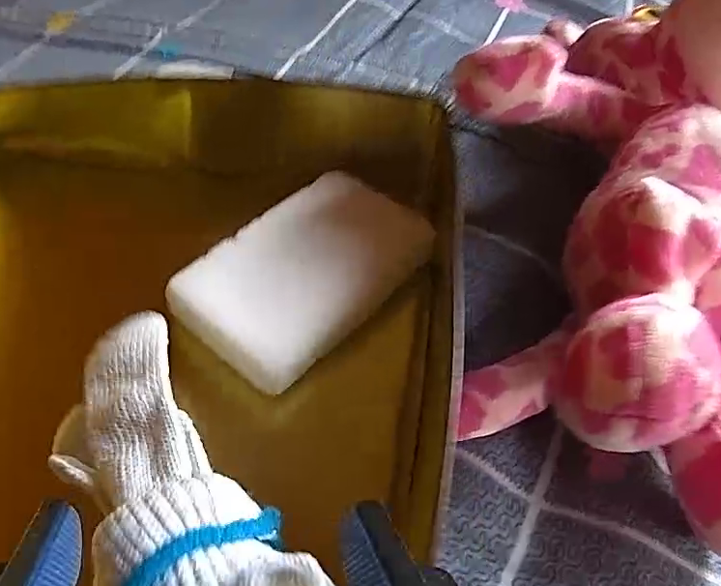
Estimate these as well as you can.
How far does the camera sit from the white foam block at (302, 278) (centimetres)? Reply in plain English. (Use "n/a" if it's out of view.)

Relative to the camera, the white foam block at (302, 278) sits at a depth of 20.8 cm.

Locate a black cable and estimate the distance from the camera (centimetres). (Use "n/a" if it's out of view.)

n/a

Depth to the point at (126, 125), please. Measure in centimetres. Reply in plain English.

The point at (126, 125) is at a depth of 26.4 cm.

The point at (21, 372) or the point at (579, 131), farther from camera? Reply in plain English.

Depth comparison of the point at (21, 372) and the point at (579, 131): the farther is the point at (579, 131).

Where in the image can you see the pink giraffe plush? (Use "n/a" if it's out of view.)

(688, 258)

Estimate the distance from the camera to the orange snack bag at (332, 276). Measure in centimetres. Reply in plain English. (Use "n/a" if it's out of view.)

n/a

